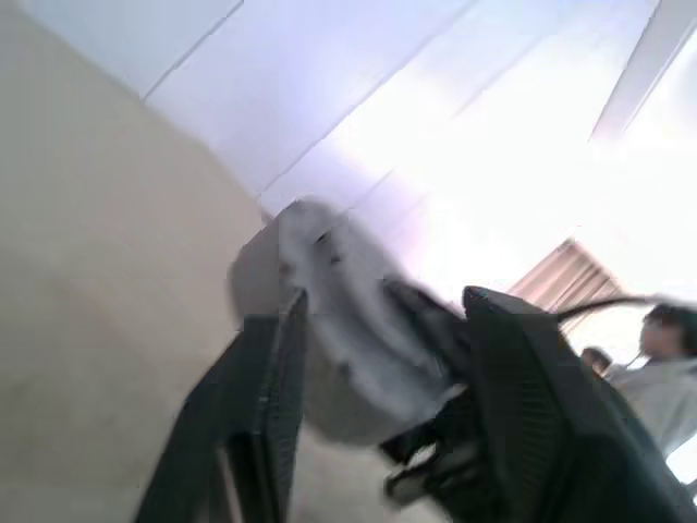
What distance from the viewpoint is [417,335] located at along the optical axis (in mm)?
145

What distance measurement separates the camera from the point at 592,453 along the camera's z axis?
0.061 m

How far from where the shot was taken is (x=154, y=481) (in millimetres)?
60

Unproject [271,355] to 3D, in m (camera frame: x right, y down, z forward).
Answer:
(-0.012, 0.015, 0.070)

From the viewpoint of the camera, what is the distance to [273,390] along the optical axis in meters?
0.068

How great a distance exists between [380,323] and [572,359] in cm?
6.4

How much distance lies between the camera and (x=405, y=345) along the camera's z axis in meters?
0.131

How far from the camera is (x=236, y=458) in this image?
0.200 ft

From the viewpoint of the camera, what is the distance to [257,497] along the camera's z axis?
66 mm

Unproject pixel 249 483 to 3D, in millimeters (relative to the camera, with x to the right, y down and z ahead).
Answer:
(-15, 33, 64)

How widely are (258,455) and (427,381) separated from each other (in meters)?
0.079

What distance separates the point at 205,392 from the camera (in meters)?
0.067

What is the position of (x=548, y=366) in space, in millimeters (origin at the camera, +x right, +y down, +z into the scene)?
(32, 16, 68)

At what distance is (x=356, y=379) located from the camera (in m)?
0.107

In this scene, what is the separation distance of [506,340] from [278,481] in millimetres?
47

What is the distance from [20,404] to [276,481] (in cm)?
10.0

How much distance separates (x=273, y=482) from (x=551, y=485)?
0.144 ft
